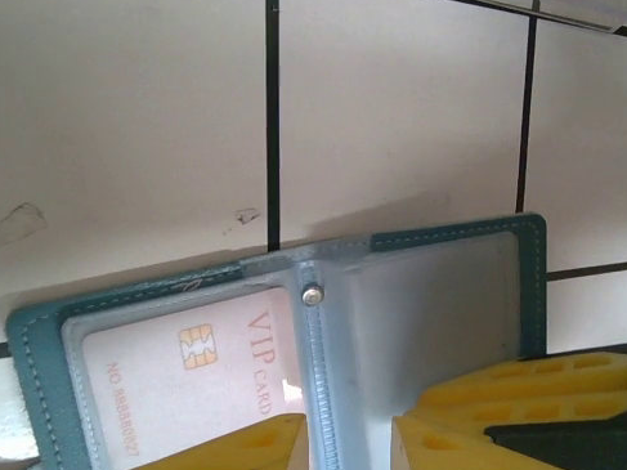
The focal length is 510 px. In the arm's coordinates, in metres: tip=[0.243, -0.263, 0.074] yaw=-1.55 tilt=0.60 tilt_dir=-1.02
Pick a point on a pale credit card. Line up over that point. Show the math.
Pale credit card: at (183, 379)
Going straight down, the gripper lands at: (244, 344)
Offset right in the picture ≈ -0.017 m
Offset up in the picture ≈ -0.008 m
Picture right, in the arm's axes = (cos(yaw), sin(yaw)) = (cos(-1.55), sin(-1.55)) = (0.021, -1.000)
Picture up, in the arm's axes = (-sin(yaw), cos(yaw)) = (1.000, 0.021)
Move = offset right × picture right + offset up × picture up = -0.017 × (0.021, -1.000) + (-0.008) × (1.000, 0.021) = (-0.008, 0.017) m
Target = tip + move = (0.243, -0.263) + (-0.008, 0.017) = (0.235, -0.246) m
Length of the move = √((-0.008)² + 0.017²) = 0.019 m
Lined up already (within 0.02 m)? 0.019 < 0.02, so yes
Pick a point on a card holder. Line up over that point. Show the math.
Card holder: at (392, 314)
Going straight down, the gripper lands at: (244, 344)
Offset right in the picture ≈ 0.039 m
Offset up in the picture ≈ 0.007 m
Picture right, in the arm's axes = (cos(yaw), sin(yaw)) = (cos(-1.55), sin(-1.55)) = (0.021, -1.000)
Picture up, in the arm's axes = (-sin(yaw), cos(yaw)) = (1.000, 0.021)
Move = offset right × picture right + offset up × picture up = 0.039 × (0.021, -1.000) + 0.007 × (1.000, 0.021) = (0.008, -0.039) m
Target = tip + move = (0.243, -0.263) + (0.008, -0.039) = (0.251, -0.302) m
Length of the move = √(0.008² + (-0.039)²) = 0.040 m
Lined up already (within 0.02 m)? 0.040 ≥ 0.02, so no
